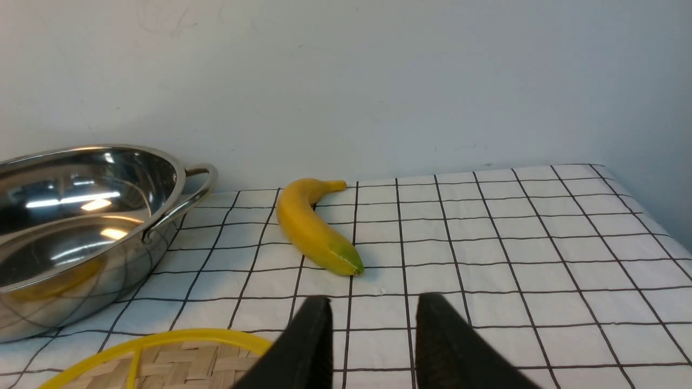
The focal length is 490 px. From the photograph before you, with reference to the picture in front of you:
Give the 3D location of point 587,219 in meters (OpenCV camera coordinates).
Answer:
(0.227, 0.016, 0.484)

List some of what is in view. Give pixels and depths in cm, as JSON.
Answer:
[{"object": "lid", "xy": [161, 361], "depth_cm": 33.6}]

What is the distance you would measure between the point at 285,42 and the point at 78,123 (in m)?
0.255

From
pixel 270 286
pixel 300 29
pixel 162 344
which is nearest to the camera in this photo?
pixel 162 344

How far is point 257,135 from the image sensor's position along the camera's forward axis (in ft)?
1.863

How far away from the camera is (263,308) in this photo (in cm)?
40.8

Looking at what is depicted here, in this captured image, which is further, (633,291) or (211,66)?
(211,66)

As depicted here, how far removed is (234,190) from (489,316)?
1.153ft

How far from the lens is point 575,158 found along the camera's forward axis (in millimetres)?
586

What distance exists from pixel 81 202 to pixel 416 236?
1.226 ft

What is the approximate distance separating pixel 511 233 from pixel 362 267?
15.5 cm

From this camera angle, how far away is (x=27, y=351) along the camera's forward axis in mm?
389

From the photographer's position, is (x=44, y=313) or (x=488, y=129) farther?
(x=488, y=129)

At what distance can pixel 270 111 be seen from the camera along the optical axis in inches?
21.81

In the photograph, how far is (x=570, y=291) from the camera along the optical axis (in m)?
0.394

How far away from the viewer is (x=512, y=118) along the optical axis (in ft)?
1.837

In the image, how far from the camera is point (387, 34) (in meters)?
0.513

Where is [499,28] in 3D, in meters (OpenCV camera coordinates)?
(0.148, -0.181, 0.510)
